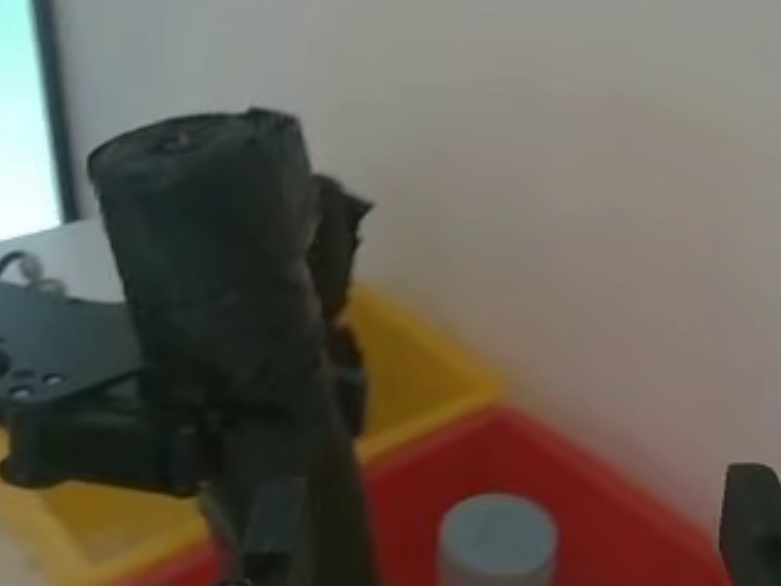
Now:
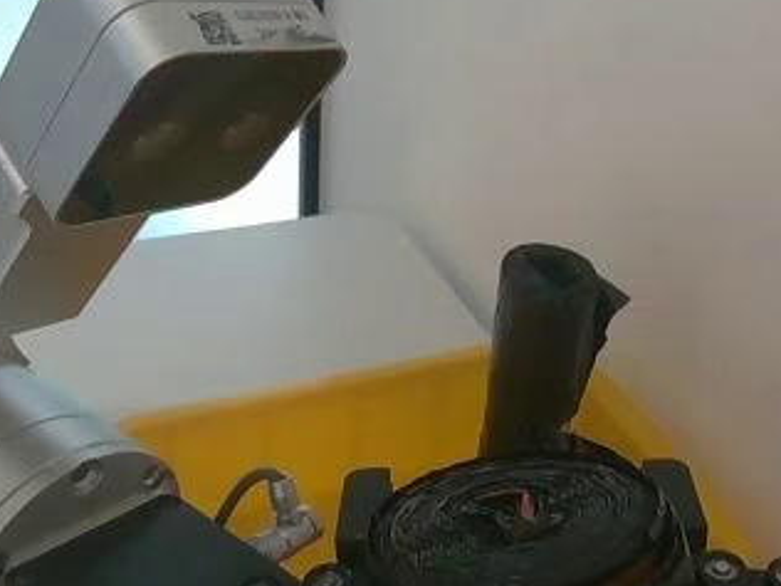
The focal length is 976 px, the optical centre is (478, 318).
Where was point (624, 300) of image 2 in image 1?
[366, 205]
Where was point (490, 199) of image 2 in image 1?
hidden
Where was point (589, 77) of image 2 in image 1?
[312, 49]
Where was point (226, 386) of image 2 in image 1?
hidden
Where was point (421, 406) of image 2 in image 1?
hidden
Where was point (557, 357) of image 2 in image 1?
[324, 256]
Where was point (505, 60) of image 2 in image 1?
[238, 49]
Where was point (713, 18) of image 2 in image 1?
out of view
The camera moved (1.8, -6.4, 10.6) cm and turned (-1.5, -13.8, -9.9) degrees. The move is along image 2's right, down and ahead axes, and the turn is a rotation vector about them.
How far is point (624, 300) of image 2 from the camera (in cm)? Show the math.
In image 1: (366, 205)
Lens distortion: small
With the camera's turn undone = (366, 205) rotated by (1.5, 13.8, 9.9) degrees = (625, 181)
Shift in y = 181 - 300 = -119 px
Pixels from centre = 181 - 318 = -137 px
Depth = (focal length * move down - pixels from centre * move ahead) / shift = (976 * (-6.4) - (-137) * 10.6) / (-119) = (-6246.4 - (-1452.2)) / (-119) = -4794.2 / (-119) = 40.3 cm
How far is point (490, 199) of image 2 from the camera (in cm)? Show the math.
In image 1: hidden, so can't triangulate
Estimated depth ≈ 63.5 cm
